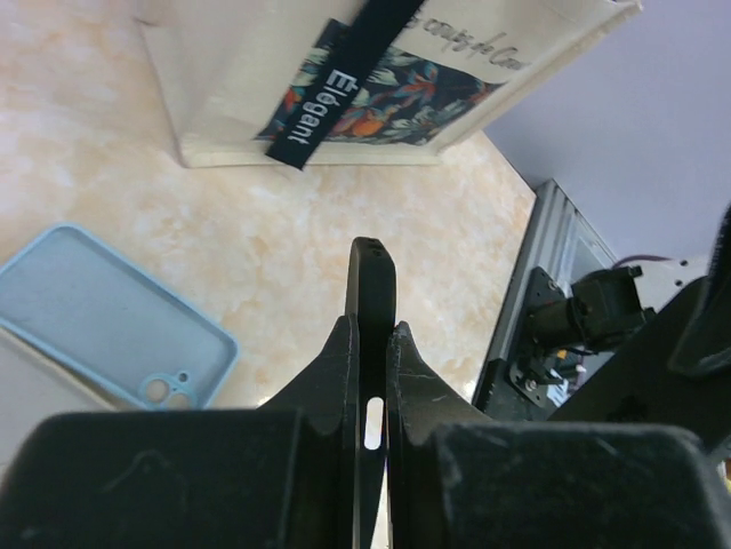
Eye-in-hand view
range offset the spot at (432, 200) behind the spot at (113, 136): 21.6cm
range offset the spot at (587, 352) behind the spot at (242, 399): 20.7cm
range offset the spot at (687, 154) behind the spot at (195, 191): 29.8cm
